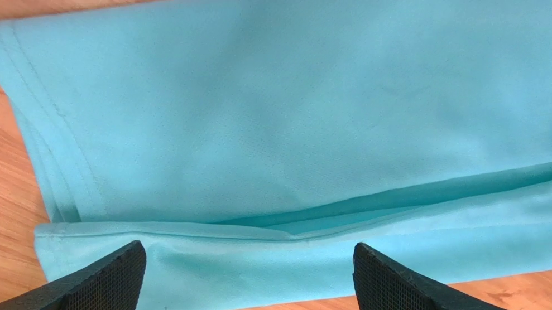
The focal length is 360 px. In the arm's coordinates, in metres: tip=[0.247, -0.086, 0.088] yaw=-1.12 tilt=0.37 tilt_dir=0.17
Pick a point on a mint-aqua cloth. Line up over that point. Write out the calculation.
Mint-aqua cloth: at (258, 132)
Where the gripper would land: (235, 169)
Error right in the picture ≈ 0.014 m
Error up in the picture ≈ 0.023 m
Picture right, in the arm's axes = (cos(yaw), sin(yaw)) = (cos(-1.12), sin(-1.12)) = (0.436, -0.900)
Picture up, in the arm's axes = (-sin(yaw), cos(yaw)) = (0.900, 0.436)
Move = error right × picture right + error up × picture up = 0.014 × (0.436, -0.900) + 0.023 × (0.900, 0.436) = (0.027, -0.003) m
Goal = tip + move = (0.247, -0.086) + (0.027, -0.003) = (0.274, -0.089) m
Length of the move = √(0.027² + (-0.003)²) = 0.027 m
Lined up already (within 0.02 m)? 0.027 ≥ 0.02, so no
